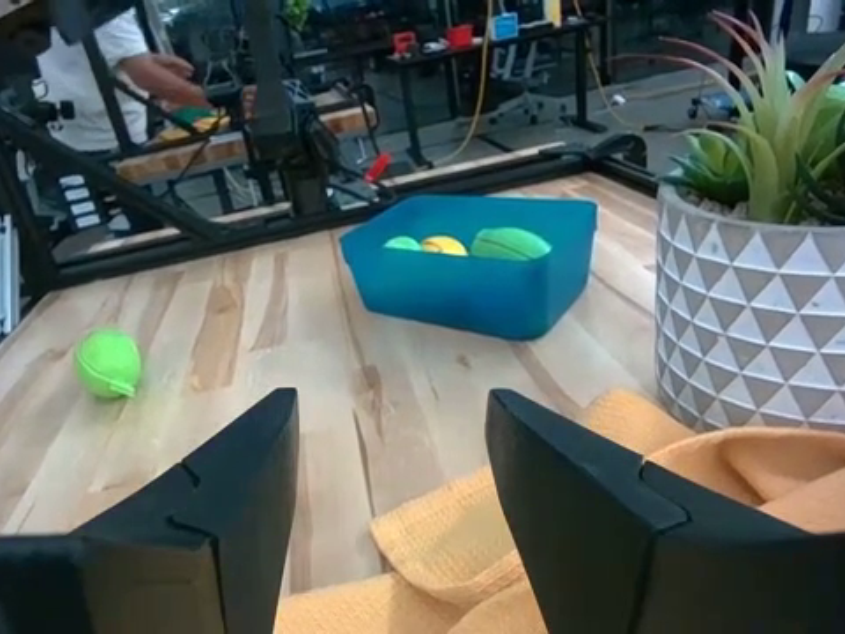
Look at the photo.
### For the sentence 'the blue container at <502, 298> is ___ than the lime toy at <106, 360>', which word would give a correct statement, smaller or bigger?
Bigger

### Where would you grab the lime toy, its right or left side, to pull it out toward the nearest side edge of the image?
Left

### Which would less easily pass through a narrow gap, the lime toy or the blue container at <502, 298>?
The blue container

